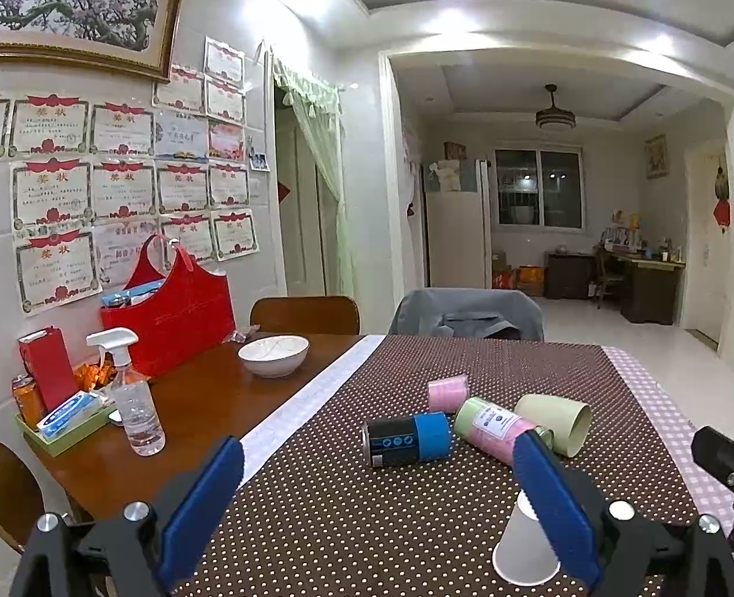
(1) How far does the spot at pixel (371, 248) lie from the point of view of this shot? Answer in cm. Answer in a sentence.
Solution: Relative to the camera, the spot at pixel (371, 248) sits at a depth of 260.8 cm.
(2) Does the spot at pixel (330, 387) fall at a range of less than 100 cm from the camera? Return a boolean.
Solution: true
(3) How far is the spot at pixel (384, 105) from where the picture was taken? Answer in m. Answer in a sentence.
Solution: From the viewpoint of this photo, the spot at pixel (384, 105) is 2.399 m away.
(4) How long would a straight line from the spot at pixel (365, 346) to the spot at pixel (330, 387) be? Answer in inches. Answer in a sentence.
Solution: In the real scene, the spot at pixel (365, 346) and the spot at pixel (330, 387) are separated by 9.7 in, point to point.
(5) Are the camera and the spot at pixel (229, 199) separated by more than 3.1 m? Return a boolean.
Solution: false
